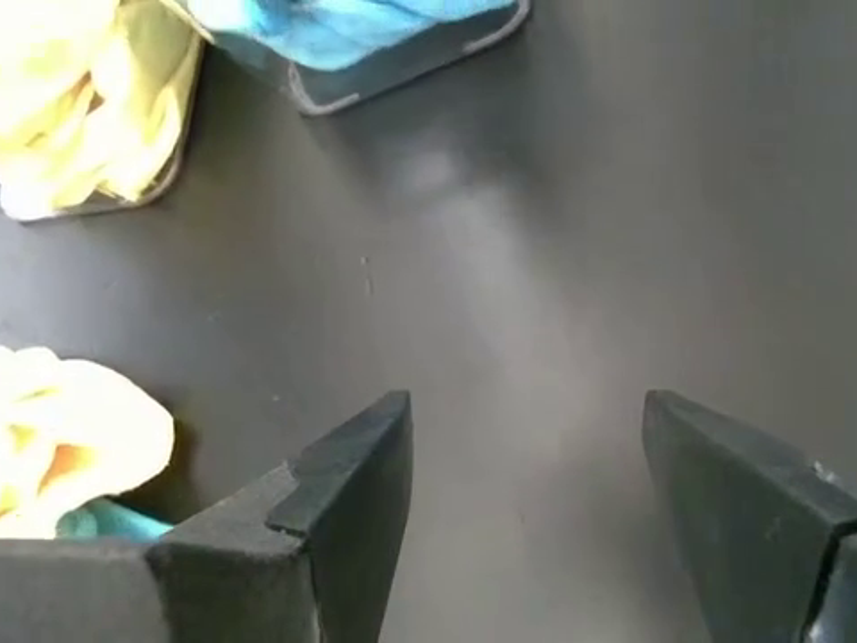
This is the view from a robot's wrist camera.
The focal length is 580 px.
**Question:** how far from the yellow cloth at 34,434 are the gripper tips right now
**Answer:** roughly 0.276m

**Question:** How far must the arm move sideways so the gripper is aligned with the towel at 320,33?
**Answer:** left by 0.087m

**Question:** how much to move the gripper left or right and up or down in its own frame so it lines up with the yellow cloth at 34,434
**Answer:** left by 0.221m, down by 0.086m

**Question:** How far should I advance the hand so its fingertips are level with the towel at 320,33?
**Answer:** roughly 0.214m

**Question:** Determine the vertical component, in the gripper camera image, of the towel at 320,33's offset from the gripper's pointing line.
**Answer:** up by 0.094m

